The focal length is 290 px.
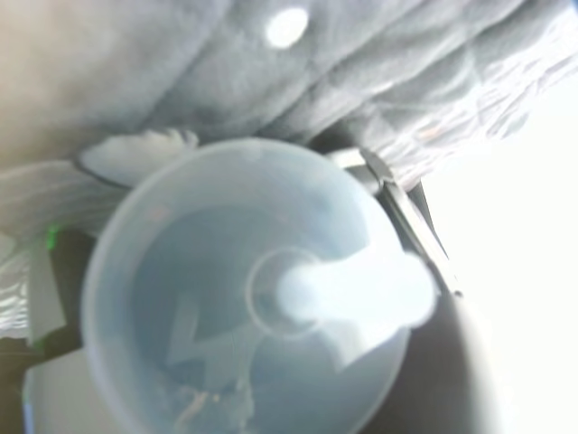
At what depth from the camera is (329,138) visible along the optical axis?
106 millimetres

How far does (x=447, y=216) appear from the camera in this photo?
1.257 ft

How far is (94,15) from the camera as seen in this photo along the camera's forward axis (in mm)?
40

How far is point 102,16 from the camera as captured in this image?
41 millimetres
